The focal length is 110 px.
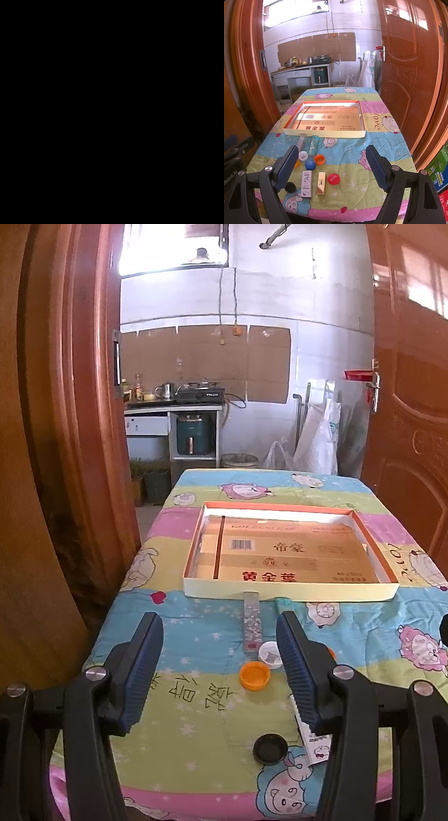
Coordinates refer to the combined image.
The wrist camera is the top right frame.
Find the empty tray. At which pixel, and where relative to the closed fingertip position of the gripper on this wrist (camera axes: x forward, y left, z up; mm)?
[324, 134], offset (222, 35, -30)

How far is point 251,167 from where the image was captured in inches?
9.13

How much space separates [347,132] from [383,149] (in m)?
0.13

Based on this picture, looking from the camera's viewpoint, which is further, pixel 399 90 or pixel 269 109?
pixel 399 90

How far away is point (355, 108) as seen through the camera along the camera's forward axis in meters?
0.50

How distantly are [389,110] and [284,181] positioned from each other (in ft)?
3.67

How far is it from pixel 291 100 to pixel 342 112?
1.92 m

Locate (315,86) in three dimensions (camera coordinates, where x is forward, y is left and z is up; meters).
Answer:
(1.969, 0.397, 0.495)

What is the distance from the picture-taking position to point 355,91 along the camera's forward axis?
71.5 centimetres

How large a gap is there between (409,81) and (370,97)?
333 millimetres

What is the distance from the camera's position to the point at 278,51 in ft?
6.51

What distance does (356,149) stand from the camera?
0.30 meters

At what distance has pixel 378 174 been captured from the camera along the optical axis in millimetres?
75

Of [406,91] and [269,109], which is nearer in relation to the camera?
[269,109]

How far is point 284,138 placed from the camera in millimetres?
356

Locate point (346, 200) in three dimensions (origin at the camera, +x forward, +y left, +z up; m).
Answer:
(0.175, -0.024, -0.195)

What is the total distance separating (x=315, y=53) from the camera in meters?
2.02

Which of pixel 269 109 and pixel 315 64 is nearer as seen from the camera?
pixel 269 109
